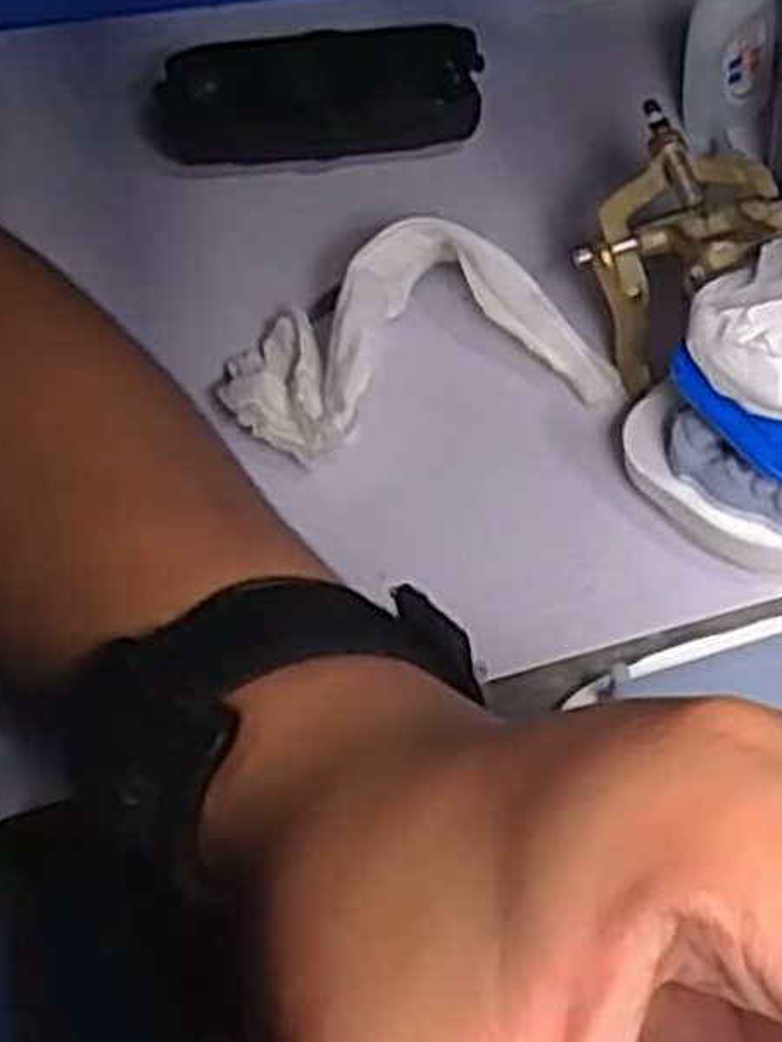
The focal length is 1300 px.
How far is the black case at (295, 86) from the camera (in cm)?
47.3
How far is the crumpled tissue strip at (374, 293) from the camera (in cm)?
38.5
